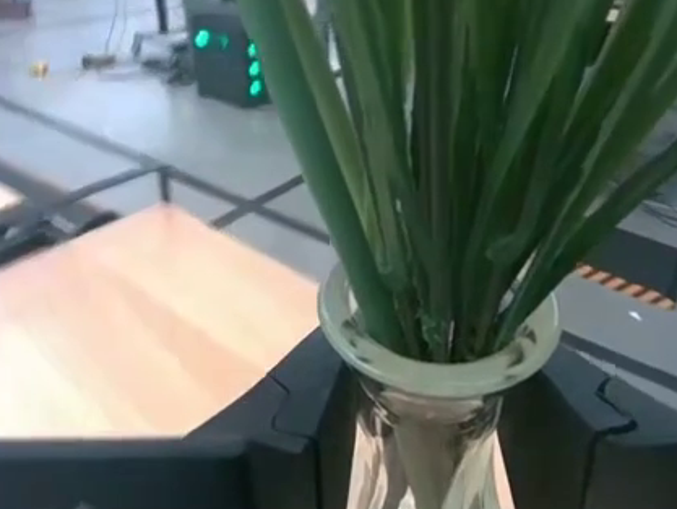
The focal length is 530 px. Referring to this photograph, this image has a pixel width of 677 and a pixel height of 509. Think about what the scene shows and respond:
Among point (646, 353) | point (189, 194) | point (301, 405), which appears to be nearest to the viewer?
point (301, 405)

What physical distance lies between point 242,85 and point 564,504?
341.5cm

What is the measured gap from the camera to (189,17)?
10.560 ft

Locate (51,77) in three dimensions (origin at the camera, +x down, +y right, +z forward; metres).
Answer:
(-1.165, -1.884, 3.524)

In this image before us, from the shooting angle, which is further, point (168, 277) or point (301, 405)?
point (168, 277)

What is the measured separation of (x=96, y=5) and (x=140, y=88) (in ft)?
6.04

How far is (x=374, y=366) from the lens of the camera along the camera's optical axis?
0.08m

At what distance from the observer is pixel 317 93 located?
6.2cm

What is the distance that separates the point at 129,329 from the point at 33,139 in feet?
9.57

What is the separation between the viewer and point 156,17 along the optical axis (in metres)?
4.35

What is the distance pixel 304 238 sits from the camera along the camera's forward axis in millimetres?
2235

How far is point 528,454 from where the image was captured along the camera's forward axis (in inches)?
2.94

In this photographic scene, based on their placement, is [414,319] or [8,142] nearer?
[414,319]

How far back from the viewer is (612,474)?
5.4 cm

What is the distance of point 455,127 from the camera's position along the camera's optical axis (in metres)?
0.07

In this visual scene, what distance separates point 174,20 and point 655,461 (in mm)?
4675

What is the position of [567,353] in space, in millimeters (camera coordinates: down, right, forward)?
(15, 36, 80)
